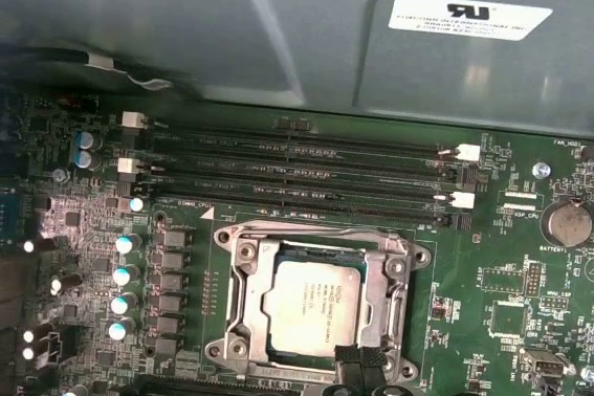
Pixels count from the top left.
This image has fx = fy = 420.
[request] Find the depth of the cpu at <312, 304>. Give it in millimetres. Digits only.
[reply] 194
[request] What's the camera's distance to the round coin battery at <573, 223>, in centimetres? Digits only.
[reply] 19.2
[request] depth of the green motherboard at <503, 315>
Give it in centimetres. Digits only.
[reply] 20.1
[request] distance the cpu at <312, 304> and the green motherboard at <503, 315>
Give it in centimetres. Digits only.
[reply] 9.3
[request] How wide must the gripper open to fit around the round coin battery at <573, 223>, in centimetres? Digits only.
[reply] 2.3
